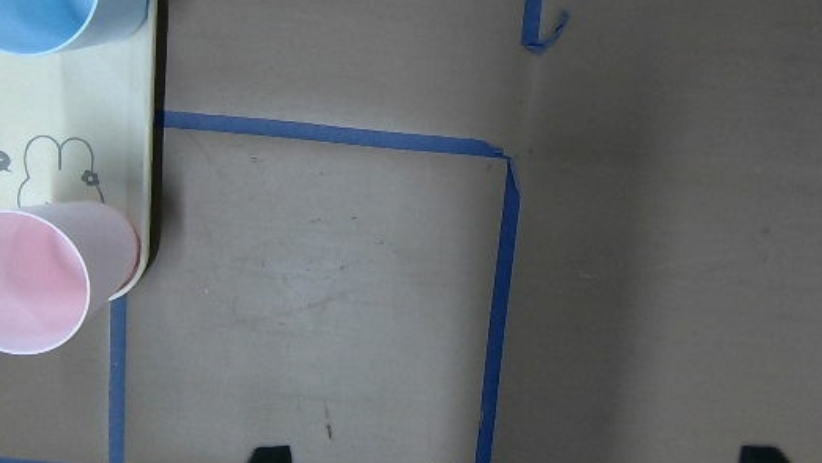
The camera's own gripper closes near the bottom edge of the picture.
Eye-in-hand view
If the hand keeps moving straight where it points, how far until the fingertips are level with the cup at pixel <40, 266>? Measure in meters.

Roughly 0.272 m ahead of the tips.

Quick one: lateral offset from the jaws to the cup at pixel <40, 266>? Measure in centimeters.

26.8 cm to the left, roughly.

